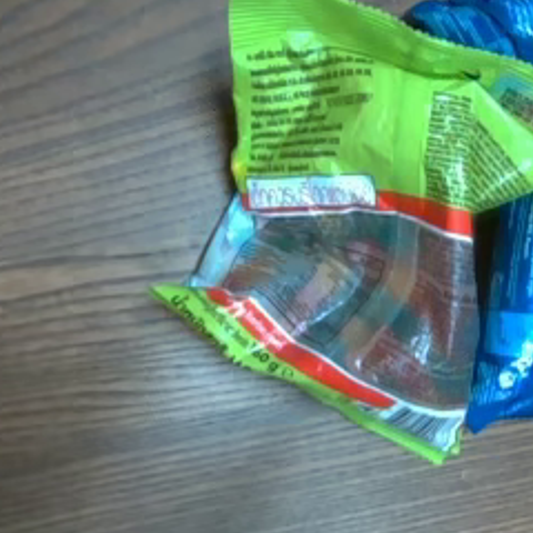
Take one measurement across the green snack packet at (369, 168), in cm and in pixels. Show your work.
Actual span ~ 12.7 cm
Opposite edges: (268, 371), (434, 41)
Span in the image = sqrt((434 - 268)**2 + (371 - 41)**2) = 369 px
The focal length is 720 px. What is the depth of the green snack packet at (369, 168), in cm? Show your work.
Distance = focal length * actual span / span in the image = 720 * 12.7 / 369 = 24.8 cm
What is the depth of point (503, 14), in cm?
29.5
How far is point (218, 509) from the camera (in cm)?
29.0
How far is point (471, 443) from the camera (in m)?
0.31
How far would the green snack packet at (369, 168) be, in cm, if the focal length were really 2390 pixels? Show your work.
Distance = focal length * actual span / span in the image = 2390 * 12.7 / 369 = 82.3 cm
